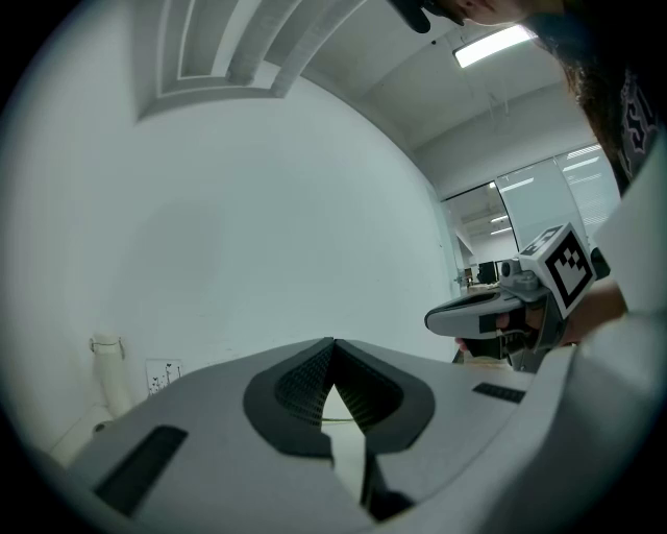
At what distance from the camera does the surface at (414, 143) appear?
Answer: approx. 2315 mm
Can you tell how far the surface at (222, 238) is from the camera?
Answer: approx. 357 mm
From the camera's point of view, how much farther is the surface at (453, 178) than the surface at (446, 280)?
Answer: approx. 647 mm
